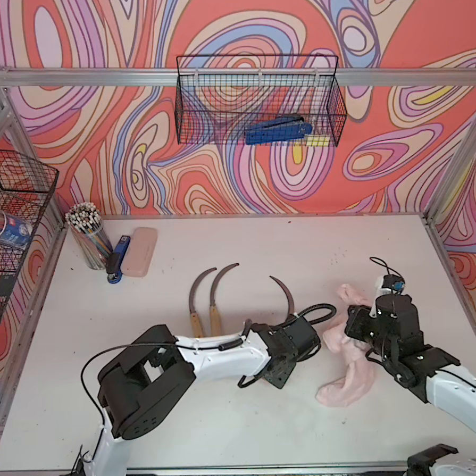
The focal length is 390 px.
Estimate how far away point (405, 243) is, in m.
1.16
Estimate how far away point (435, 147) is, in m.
1.09
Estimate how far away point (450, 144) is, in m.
1.08
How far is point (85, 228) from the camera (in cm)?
97.4
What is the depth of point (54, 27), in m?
0.85
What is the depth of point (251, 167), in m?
1.14
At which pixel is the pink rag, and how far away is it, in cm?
(358, 383), 82.3 cm
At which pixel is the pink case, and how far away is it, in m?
(139, 252), 1.098 m
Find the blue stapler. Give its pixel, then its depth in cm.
(124, 242), 111.2 cm
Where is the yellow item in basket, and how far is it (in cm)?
(322, 142), 86.3 cm
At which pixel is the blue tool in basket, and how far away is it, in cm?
(284, 128), 92.4 cm
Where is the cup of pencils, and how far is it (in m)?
(84, 221), 0.966 m
